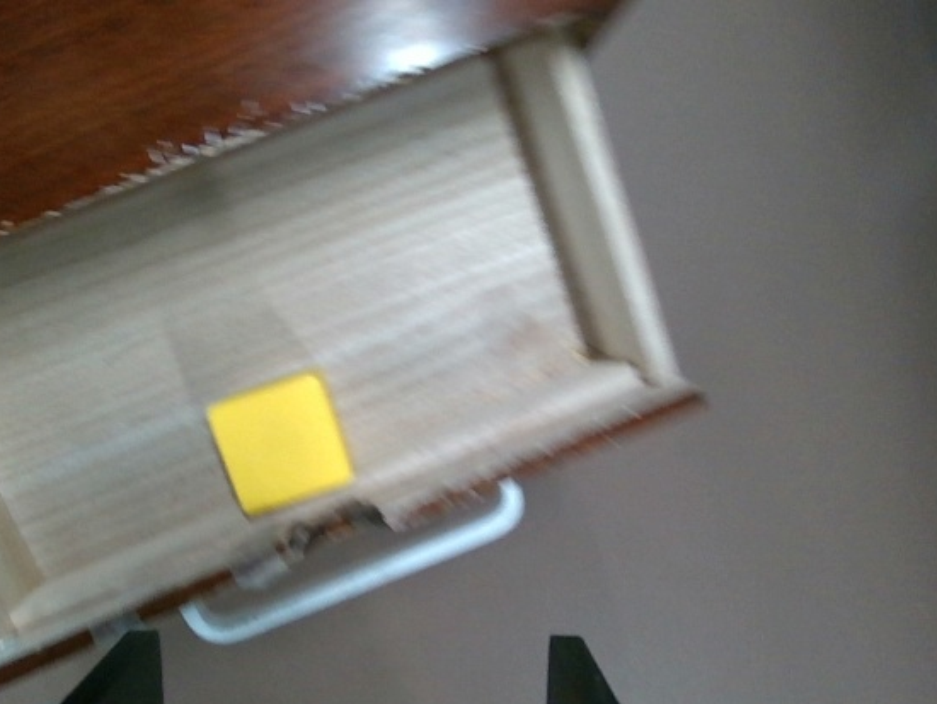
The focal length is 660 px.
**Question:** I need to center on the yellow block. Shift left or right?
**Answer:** Left

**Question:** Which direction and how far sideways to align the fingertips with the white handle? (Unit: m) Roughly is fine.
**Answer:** 0.07 m left

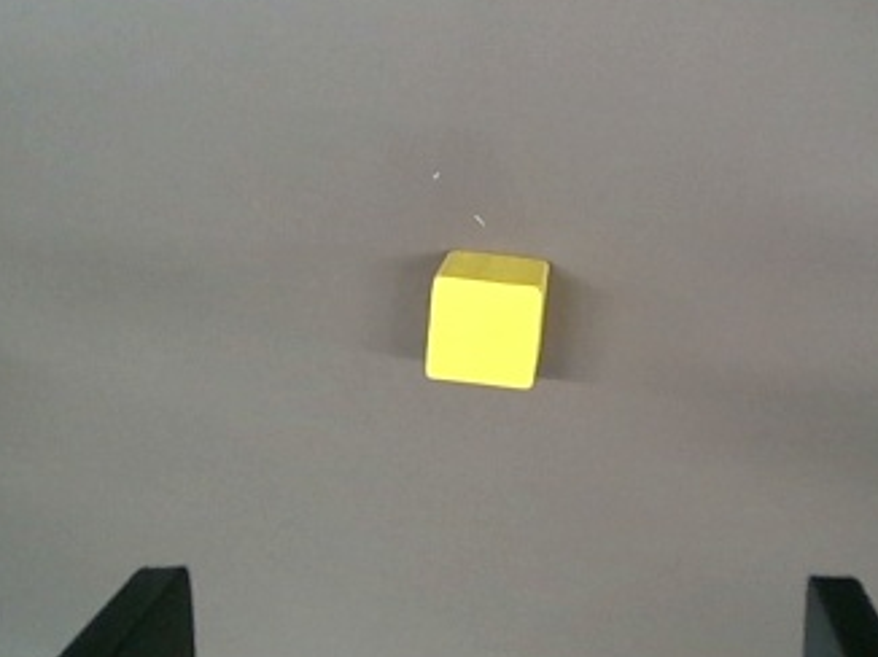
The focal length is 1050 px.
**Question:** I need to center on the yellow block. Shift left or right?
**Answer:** Left

